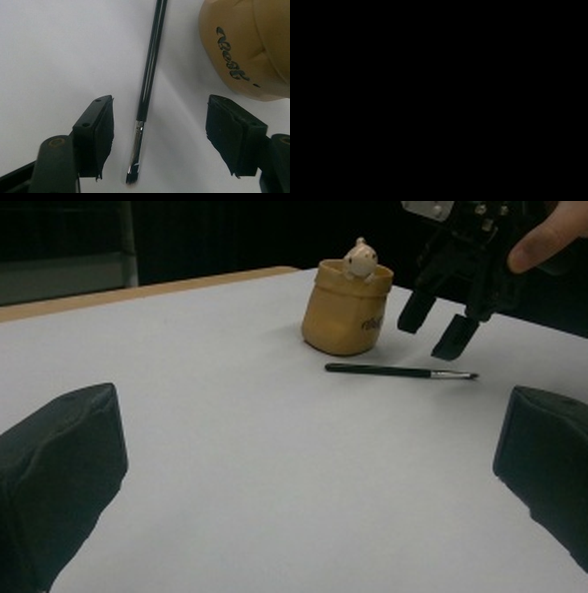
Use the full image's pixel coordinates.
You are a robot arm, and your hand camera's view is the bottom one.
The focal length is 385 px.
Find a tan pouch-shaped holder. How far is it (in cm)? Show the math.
Position in the image: (348, 307)
Edges: (333, 355), (364, 243)
Apparent size = sqrt((364 - 333)^2 + (355 - 243)^2) = 116 px
Real size ≈ 10.4 cm
Depth = focal length * real size / apparent size = 385 * 10.4 / 116 = 34.5 cm
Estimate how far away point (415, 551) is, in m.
0.191
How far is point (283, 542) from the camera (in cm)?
18.6
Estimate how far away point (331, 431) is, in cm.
27.1
